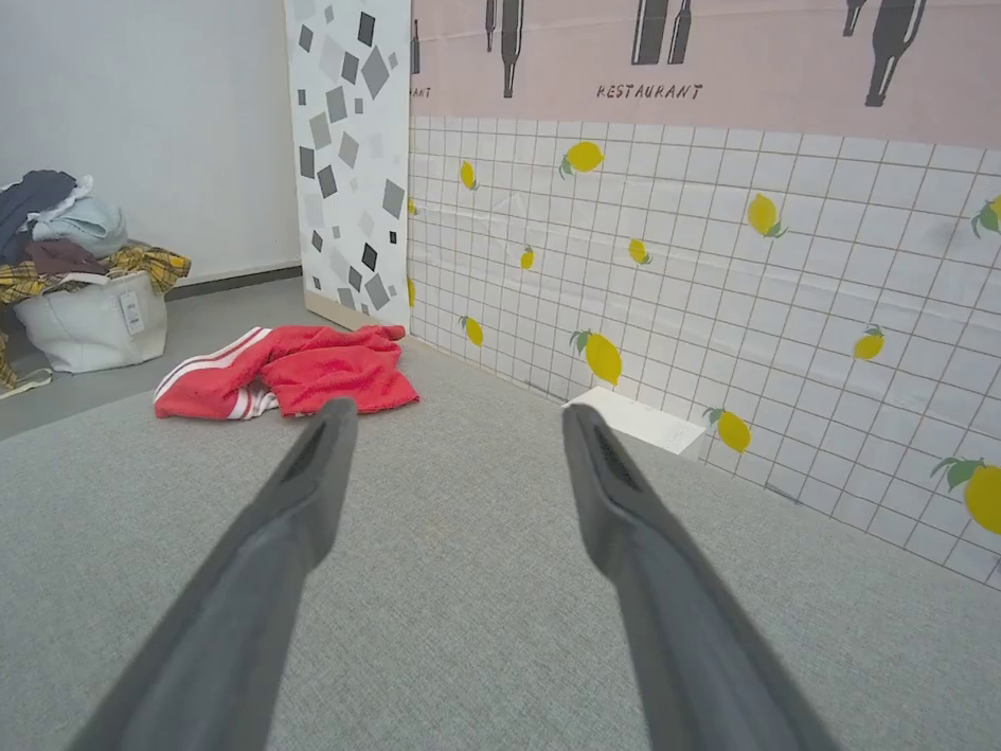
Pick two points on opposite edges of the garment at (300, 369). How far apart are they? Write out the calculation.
Actual size ≈ 21.0 cm
Edges: (165, 377), (396, 365)
Size in the image = sqrt((396 - 165)^2 + (377 - 365)^2) = 231 px
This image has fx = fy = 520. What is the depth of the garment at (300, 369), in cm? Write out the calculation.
Distance from the camera = focal length * actual size / size in the image = 520 * 21.0 / 231 = 47.3 cm
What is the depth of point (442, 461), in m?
0.403
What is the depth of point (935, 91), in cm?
58.7
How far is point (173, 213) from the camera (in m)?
1.781
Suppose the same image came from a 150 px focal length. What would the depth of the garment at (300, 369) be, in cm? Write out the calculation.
Distance from the camera = focal length * actual size / size in the image = 150 * 21.0 / 231 = 13.6 cm
